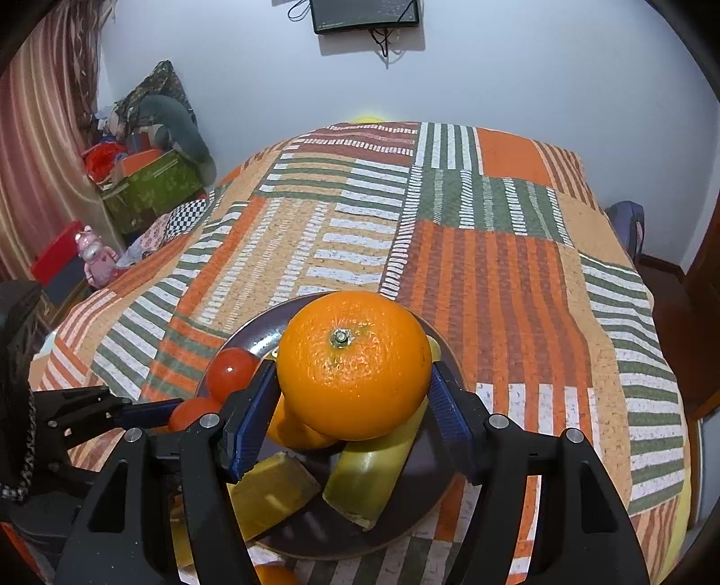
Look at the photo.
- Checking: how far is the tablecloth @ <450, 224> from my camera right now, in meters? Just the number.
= 0.292
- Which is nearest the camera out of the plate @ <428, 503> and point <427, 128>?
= plate @ <428, 503>
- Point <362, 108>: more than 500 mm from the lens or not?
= Yes.
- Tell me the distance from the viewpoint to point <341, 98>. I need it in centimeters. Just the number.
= 93.9
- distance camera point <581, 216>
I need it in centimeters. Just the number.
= 28.6
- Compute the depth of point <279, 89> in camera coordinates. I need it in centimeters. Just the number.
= 94.1
